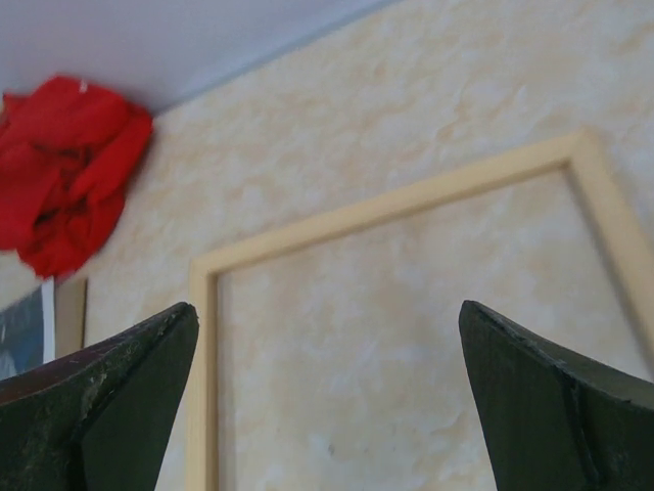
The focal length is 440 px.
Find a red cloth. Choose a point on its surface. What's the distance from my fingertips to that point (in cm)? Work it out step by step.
Where the fingertips would meet: pixel (327, 309), depth ≈ 14.9 cm
Red cloth: pixel (54, 159), depth ≈ 47.3 cm
Ahead = object depth − fingertip depth = 47.3 − 14.9 = 32.4 cm
Right of the fingertips ≈ -30.4 cm
Down from the fingertips ≈ -11.7 cm
Straight-line distance = √(ahead² + right² + down²) = √(32.4² + (-30.4)² + (-11.7)²) = 45.9 cm
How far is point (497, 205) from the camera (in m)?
0.325
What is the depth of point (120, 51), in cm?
49.2
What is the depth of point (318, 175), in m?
0.401
